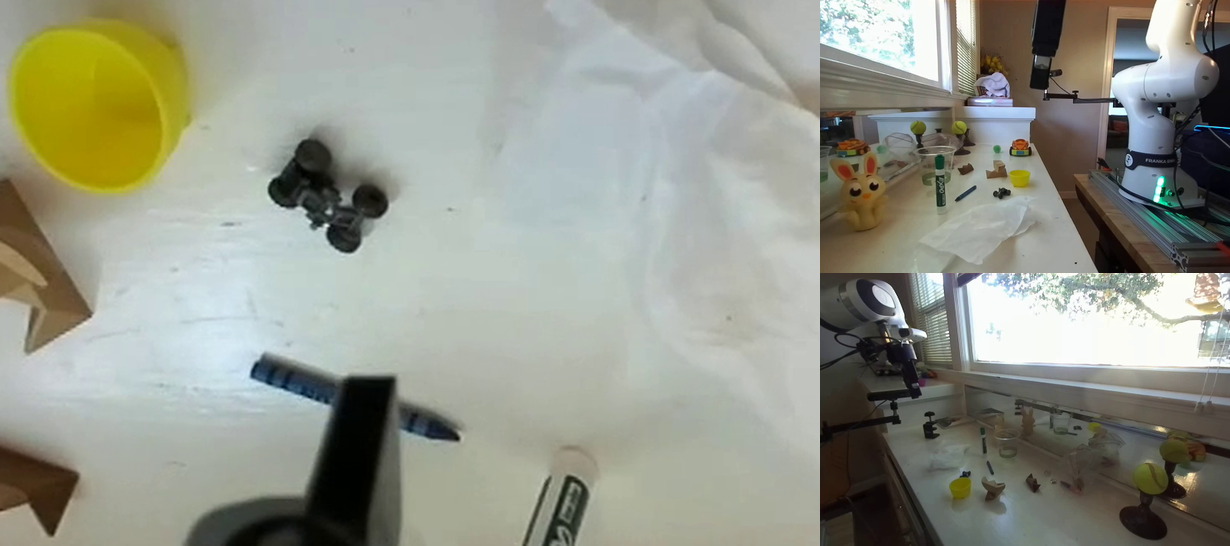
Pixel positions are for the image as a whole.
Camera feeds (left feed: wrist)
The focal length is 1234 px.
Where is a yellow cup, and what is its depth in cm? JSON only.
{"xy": [96, 104], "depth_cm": 42.9}
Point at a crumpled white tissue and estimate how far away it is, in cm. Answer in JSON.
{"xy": [783, 247], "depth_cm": 42.1}
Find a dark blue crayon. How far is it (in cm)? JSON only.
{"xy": [288, 377], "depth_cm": 49.6}
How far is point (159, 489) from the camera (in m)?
0.546
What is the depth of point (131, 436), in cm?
53.5
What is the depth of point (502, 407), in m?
0.483
